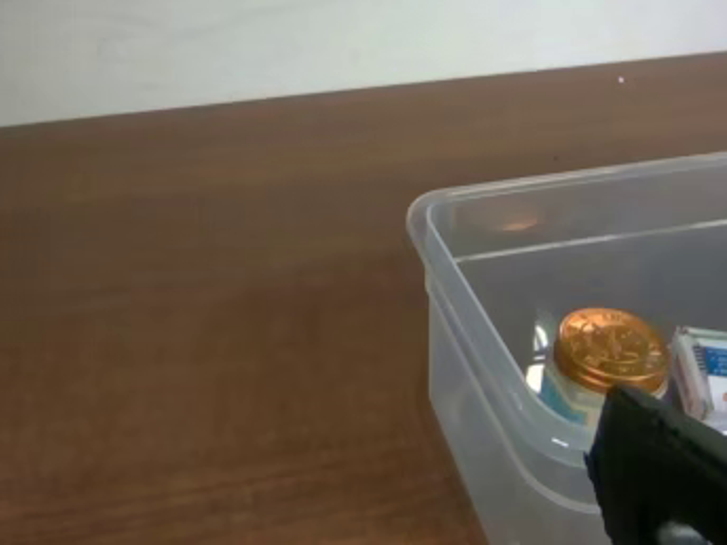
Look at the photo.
Relative to the end effector, the jar falls on the right.
Distance from the claw tips to the container @ <711, 241> is estimated at 29 cm.
The gripper's remaining advance to be level with the jar is 13 cm.
